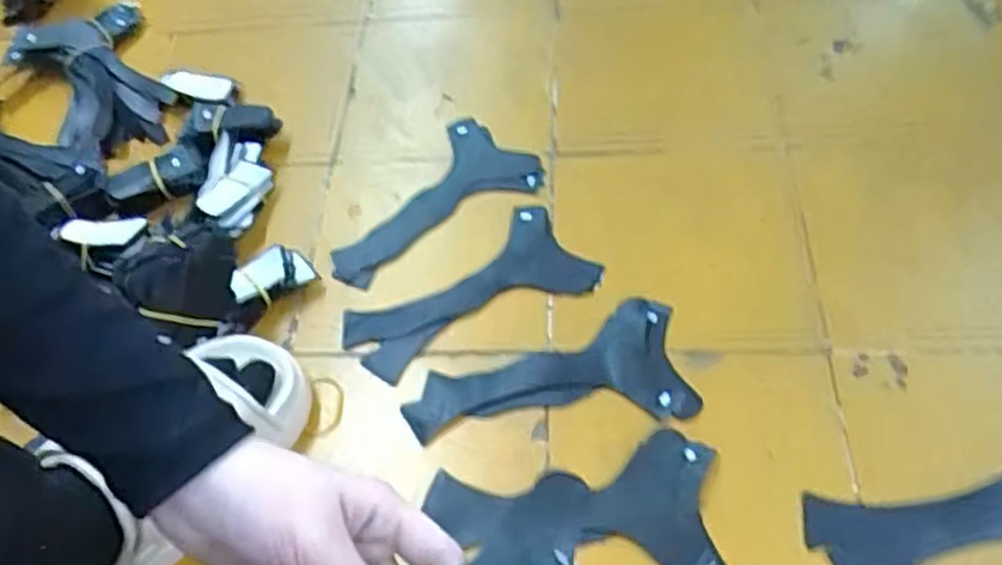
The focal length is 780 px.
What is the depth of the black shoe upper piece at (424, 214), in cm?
66.4
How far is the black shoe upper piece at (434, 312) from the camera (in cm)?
61.2
